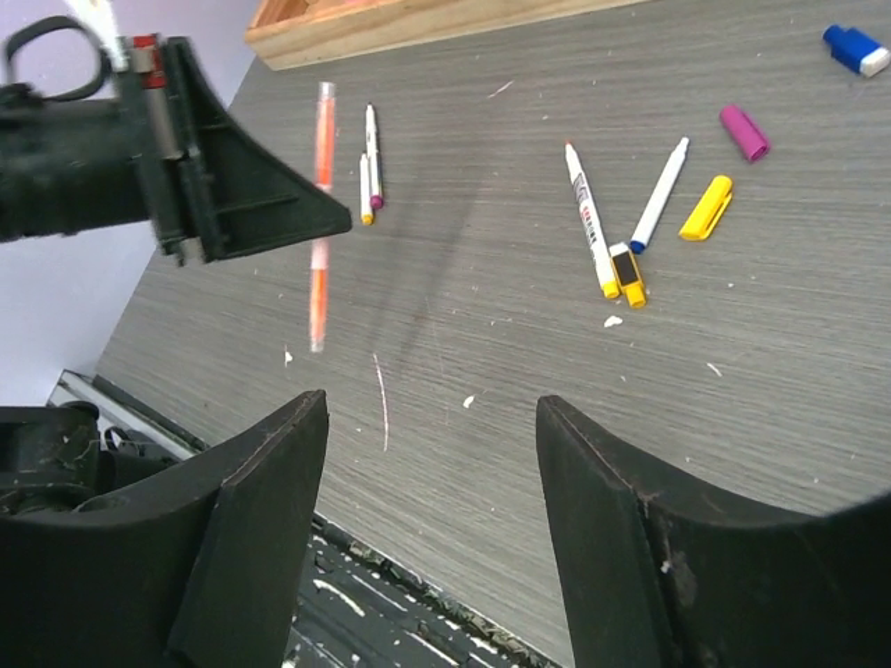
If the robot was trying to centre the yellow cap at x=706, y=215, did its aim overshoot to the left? Yes
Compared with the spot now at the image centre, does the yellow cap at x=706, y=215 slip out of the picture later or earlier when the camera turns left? Earlier
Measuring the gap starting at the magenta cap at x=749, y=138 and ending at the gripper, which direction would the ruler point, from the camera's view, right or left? Left
